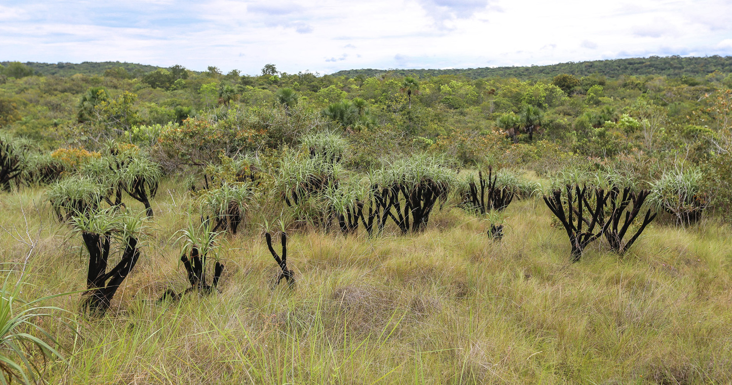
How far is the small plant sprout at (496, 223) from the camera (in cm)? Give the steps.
Edges: (496, 210), (493, 240)
True size ≈ 37.4 cm
Size in the image = √((496 − 493)² + (240 − 210)²) = 30 px
Focal length ≈ 390 px
Depth = focal length × true size / size in the image = 390 × 37.4 / 30 = 486.2 cm
